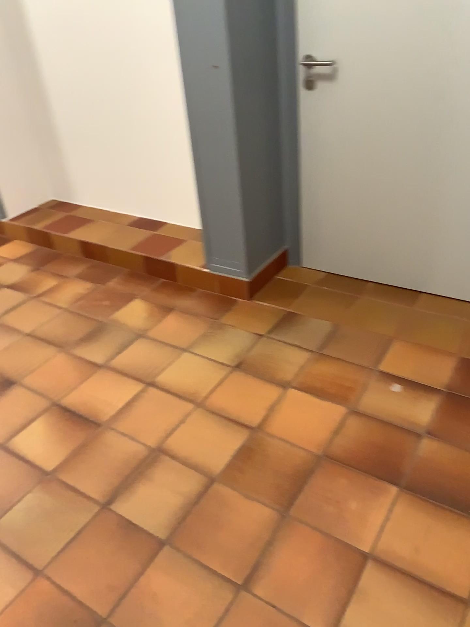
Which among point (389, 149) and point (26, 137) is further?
point (26, 137)

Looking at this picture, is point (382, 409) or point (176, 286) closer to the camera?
point (382, 409)

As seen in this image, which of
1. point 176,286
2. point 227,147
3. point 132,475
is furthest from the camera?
point 176,286

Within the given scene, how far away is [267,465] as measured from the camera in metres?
1.68

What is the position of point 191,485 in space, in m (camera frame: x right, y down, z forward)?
(-0.13, 0.56, 1.64)

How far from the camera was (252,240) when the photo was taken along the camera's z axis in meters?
2.53

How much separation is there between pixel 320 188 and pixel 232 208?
469 mm

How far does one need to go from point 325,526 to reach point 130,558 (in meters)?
0.55

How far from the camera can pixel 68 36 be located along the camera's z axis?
2.86 metres

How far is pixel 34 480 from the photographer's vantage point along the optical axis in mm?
1706

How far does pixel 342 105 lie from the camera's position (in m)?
2.22

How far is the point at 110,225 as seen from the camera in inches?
125

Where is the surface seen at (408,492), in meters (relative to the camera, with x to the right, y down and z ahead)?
(0.52, 0.55, 1.55)

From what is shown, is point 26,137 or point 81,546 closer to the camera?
point 81,546

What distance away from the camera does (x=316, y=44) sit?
216cm

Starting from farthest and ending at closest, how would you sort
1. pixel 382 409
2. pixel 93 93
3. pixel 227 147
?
pixel 93 93 → pixel 227 147 → pixel 382 409

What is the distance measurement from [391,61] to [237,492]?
66.8 inches

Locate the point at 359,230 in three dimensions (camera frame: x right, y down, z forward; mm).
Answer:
(598, -363, 2477)

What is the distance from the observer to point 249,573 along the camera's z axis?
1.39 metres

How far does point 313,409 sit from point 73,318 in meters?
1.29

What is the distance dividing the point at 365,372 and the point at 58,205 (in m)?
2.46

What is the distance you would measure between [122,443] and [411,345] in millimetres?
1209

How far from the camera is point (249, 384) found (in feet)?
6.65
